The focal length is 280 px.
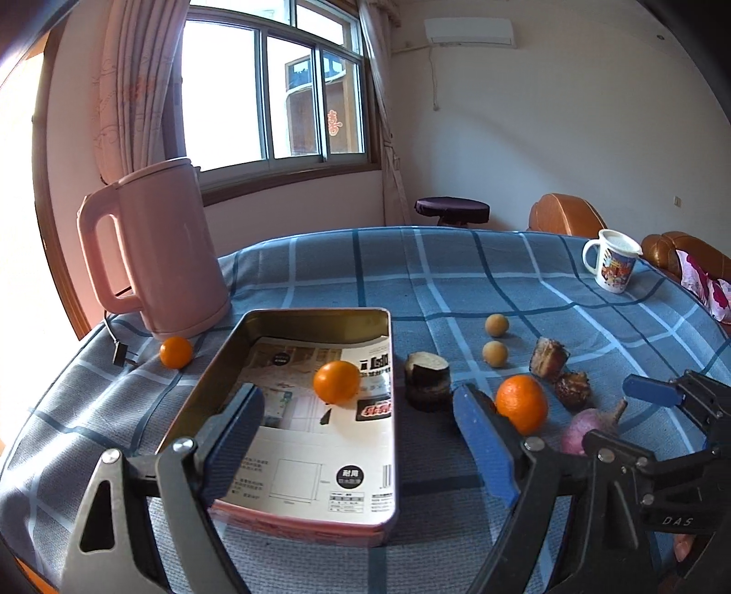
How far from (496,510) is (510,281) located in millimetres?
358

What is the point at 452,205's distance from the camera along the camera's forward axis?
1947 millimetres

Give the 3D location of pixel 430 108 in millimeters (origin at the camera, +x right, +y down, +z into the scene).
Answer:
(657, -1840, 1970)

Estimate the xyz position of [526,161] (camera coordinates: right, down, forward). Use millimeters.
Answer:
(1460, -1305, 1835)

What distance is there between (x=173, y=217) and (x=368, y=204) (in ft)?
6.829

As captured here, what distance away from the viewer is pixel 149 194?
0.236 metres

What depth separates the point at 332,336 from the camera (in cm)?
29.0

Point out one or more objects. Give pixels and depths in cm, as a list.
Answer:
- smaller orange [175,352]: 25.7 cm
- pink kettle [159,246]: 27.0 cm
- tin box [315,315]: 27.7 cm

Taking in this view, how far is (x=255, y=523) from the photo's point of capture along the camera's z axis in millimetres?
113

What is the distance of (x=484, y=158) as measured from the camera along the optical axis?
2009mm

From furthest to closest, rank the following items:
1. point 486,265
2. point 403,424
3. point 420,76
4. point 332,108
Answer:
point 420,76
point 332,108
point 486,265
point 403,424

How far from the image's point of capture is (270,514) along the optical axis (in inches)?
4.18

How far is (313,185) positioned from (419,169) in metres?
1.281

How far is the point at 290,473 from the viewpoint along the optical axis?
0.169 metres

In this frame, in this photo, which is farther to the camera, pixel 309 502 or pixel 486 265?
pixel 486 265

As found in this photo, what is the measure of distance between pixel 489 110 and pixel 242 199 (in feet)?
7.096

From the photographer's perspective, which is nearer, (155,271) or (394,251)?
(155,271)

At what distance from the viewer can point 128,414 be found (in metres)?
0.190
